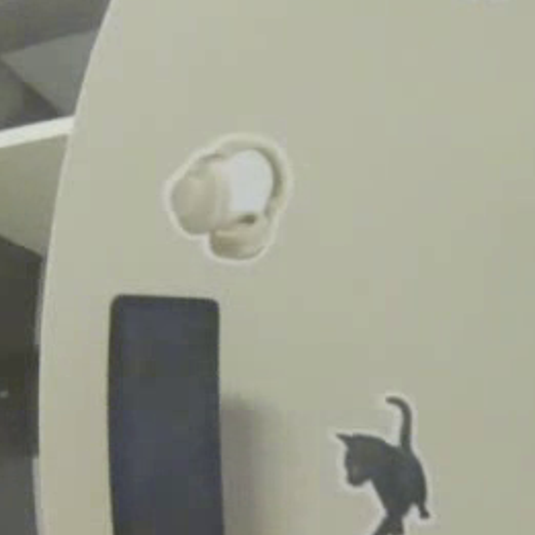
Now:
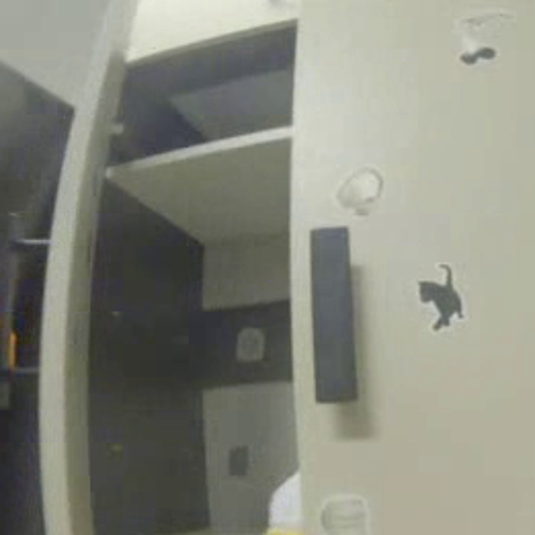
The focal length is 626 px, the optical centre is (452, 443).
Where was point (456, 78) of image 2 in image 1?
[445, 8]
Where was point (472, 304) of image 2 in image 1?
[430, 521]
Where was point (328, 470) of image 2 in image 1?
out of view
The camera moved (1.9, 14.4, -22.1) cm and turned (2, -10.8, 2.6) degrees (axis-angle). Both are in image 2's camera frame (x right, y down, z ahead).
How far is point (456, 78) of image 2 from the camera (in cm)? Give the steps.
In image 1: (445, 8)
Lens distortion: too large to triangulate
Depth by eye ≈ 43.0 cm
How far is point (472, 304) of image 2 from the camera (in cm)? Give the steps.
In image 1: (430, 521)
Lens distortion: too large to triangulate
Depth by eye ≈ 42.0 cm
